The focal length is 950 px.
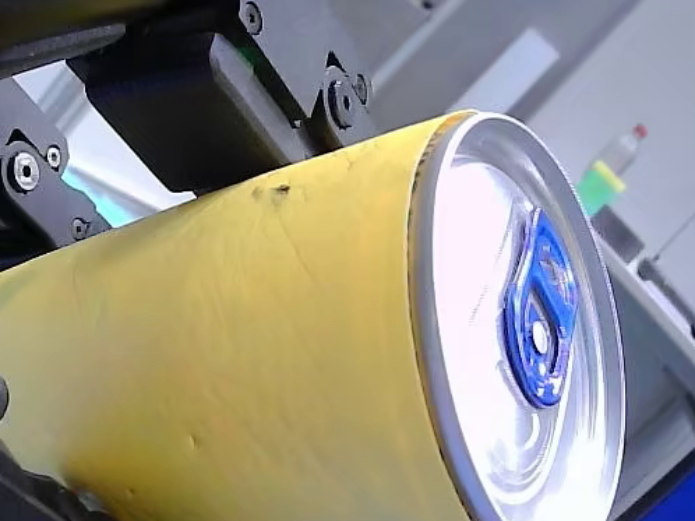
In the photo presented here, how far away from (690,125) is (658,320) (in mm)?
832

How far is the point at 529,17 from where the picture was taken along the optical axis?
224.1 cm

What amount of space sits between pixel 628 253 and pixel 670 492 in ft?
3.141

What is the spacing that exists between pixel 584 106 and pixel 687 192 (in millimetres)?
327

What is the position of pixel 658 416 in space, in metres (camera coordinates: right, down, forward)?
(0.771, 0.374, 2.164)

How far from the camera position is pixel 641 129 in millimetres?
1749

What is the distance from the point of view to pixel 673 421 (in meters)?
2.154

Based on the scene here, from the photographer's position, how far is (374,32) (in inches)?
92.81

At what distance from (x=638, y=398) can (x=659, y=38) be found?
0.879 meters

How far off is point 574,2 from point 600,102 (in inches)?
10.98

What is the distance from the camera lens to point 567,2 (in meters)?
2.209

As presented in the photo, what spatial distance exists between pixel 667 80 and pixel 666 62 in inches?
1.78

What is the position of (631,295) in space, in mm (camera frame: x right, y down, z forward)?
(467, 53, 1472)

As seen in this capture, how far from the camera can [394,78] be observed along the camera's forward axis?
233.7cm

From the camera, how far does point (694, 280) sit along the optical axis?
7.028 feet

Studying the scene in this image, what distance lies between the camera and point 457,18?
227.2 centimetres

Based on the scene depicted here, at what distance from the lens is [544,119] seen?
2185 millimetres

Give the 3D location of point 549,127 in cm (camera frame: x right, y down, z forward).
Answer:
(48.4, -31.8, 218.0)
